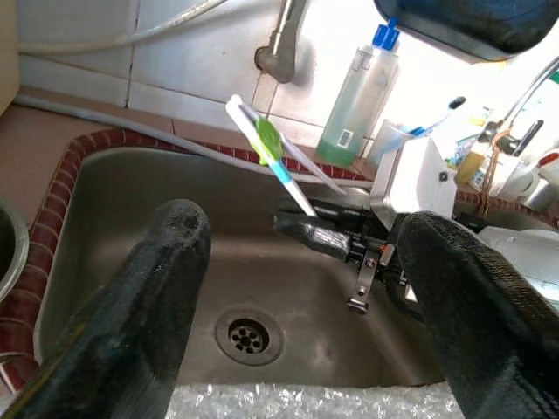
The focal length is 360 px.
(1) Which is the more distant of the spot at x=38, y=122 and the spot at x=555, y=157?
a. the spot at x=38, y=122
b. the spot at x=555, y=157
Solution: b.
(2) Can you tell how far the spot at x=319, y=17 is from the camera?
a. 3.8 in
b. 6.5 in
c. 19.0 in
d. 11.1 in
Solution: c.
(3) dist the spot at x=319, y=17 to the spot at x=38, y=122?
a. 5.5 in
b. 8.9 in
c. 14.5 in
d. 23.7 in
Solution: c.
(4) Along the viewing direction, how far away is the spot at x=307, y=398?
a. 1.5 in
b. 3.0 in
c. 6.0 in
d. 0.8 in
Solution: c.
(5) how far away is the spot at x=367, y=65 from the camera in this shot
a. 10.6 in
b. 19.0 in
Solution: b.
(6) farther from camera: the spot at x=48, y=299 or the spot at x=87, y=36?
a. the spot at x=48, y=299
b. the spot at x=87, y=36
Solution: b.
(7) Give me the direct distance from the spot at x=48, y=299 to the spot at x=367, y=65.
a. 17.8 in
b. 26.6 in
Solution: a.
